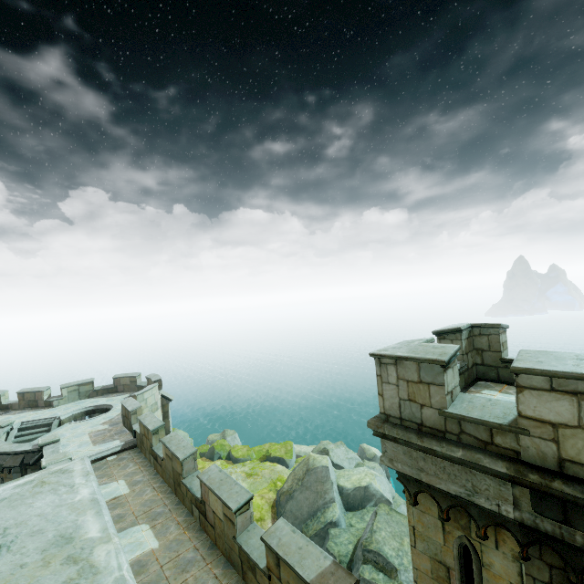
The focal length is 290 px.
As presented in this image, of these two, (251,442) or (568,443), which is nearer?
(568,443)

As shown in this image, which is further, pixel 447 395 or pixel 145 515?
pixel 145 515

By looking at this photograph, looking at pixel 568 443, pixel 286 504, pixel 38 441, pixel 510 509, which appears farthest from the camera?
pixel 286 504

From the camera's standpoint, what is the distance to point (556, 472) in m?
3.52

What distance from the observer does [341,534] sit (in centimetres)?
2017

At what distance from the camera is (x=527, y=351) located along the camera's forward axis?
4066mm

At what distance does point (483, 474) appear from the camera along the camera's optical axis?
4160 millimetres

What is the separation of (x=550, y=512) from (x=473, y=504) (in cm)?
106

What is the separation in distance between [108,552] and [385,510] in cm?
2385

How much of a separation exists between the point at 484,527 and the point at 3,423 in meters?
26.7

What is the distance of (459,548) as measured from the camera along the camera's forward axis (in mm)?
4688

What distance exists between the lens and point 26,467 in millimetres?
15945

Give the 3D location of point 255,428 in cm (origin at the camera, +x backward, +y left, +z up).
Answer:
(-6519, 805, -3045)

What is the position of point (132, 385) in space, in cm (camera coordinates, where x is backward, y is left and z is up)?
(-2509, 1368, -804)

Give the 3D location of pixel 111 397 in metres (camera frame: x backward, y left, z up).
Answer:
(-24.17, 14.92, -8.72)

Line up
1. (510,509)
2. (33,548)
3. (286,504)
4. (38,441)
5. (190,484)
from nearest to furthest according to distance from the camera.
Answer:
(33,548) → (510,509) → (190,484) → (38,441) → (286,504)

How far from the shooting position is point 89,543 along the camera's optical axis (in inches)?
41.4

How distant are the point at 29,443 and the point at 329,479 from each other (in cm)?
1974

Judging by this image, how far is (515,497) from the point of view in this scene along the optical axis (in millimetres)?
3891

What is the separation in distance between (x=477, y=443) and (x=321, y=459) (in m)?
22.8

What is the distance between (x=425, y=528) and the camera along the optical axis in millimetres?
5105

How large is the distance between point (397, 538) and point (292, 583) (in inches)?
624

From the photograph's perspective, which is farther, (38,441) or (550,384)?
(38,441)
